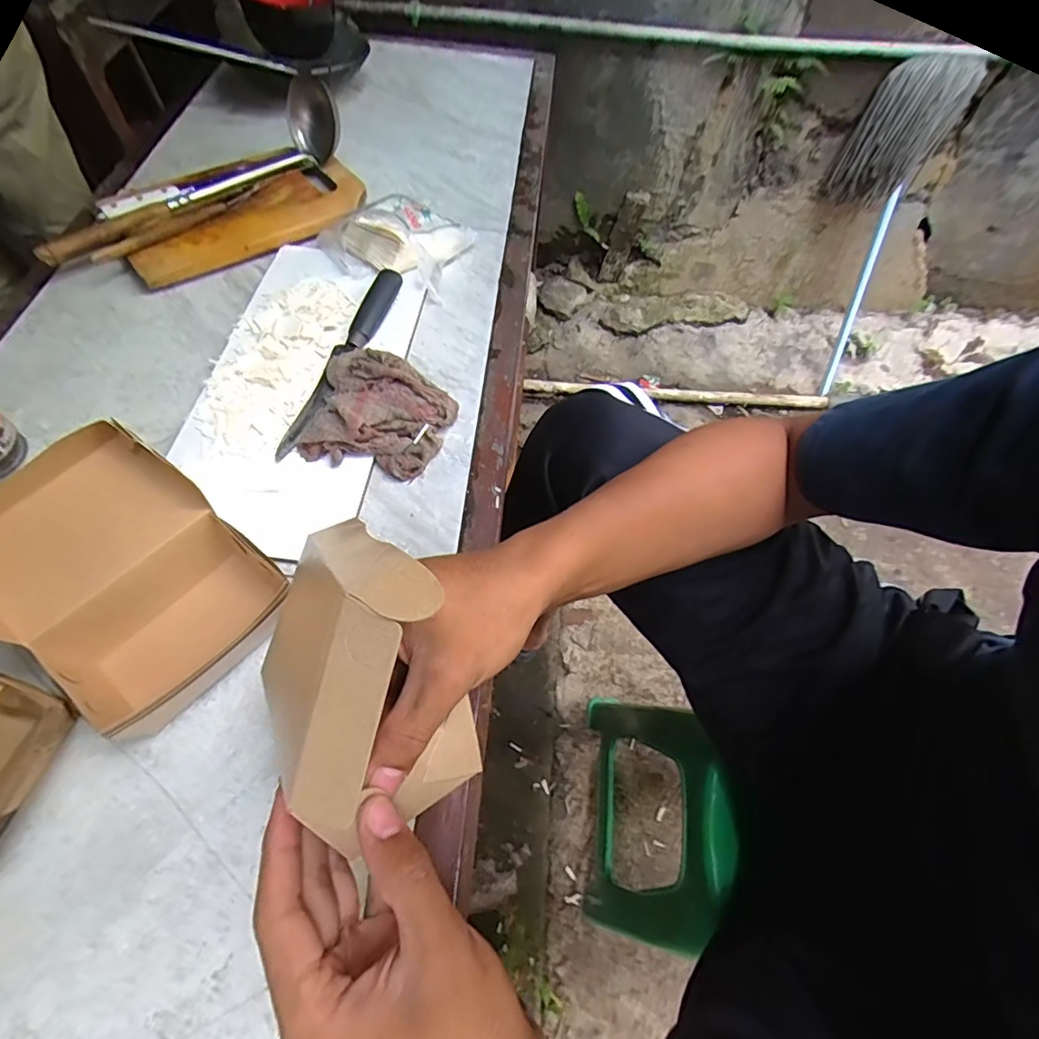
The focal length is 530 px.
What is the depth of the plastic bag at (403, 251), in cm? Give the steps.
Opposite edges: (320, 237), (441, 303)
Actual span parallel to the image plane ≈ 16.1 cm
Span in the image = sqrt((441 - 320)^2 + (303 - 237)^2) = 138 px
Distance = focal length * actual span / span in the image = 530 * 16.1 / 138 = 61.8 cm
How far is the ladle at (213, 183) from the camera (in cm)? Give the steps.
Opposite edges: (98, 221), (322, 82)
Actual span parallel to the image plane ≈ 31.9 cm
Span in the image = sqrt((322 - 98)^2 + (221 - 82)^2) = 264 px
Distance = focal length * actual span / span in the image = 530 * 31.9 / 264 = 64.0 cm
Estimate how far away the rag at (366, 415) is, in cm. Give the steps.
Opposite edges: (326, 367), (456, 421)
Actual span parallel to the image plane ≈ 13.3 cm
Span in the image = sqrt((456 - 326)^2 + (421 - 367)^2) = 141 px
Distance = focal length * actual span / span in the image = 530 * 13.3 / 141 = 50.0 cm
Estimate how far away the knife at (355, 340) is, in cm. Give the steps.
Opposite edges: (393, 269), (282, 460)
Actual span parallel to the image plane ≈ 22.1 cm
Span in the image = sqrt((393 - 282)^2 + (460 - 269)^2) = 221 px
Distance = focal length * actual span / span in the image = 530 * 22.1 / 221 = 53.0 cm
